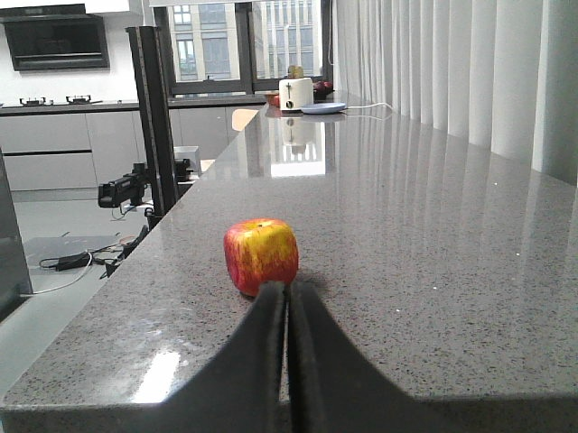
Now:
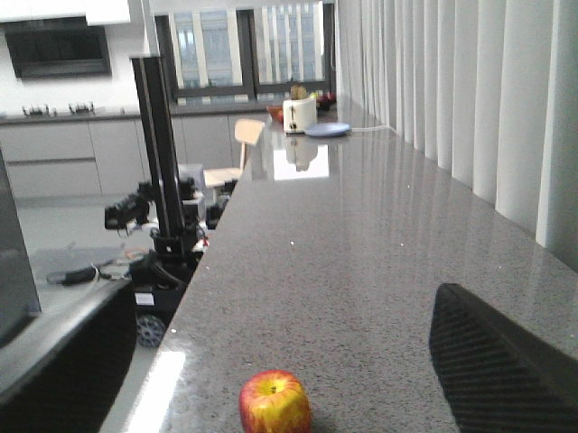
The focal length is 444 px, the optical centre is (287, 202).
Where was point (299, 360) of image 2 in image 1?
hidden
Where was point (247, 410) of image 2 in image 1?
[231, 242]
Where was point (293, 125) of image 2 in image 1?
[289, 103]
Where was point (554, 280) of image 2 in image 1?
[552, 190]
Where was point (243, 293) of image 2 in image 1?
[233, 204]
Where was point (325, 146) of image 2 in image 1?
[322, 123]
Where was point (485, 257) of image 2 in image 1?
[481, 177]
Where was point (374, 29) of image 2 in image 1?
[371, 11]
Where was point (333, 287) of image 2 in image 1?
[326, 198]
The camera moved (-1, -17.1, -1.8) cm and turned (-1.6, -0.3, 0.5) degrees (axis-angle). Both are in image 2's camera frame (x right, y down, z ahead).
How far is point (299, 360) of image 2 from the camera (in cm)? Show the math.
Same point in image 1: hidden, so can't triangulate
Depth by eye ≈ 57.6 cm
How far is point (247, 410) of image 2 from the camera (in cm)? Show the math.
Same point in image 1: (231, 242)
Lens distortion: small
Without the rotation = (231, 242) rotated by (1.6, 0.3, -0.5) degrees = (234, 230)
Parallax in y = 230 - 410 = -180 px
Pixels from centre = 230 - 202 = 28 px
Depth = (focal length · move down - pixels from centre · move ahead) / parallax = (444 · (-17.1) - 28 · (-1.8)) / (-180) = (-7592.4 - (-50.4)) / (-180) = -7542 / (-180) = 41.9 cm
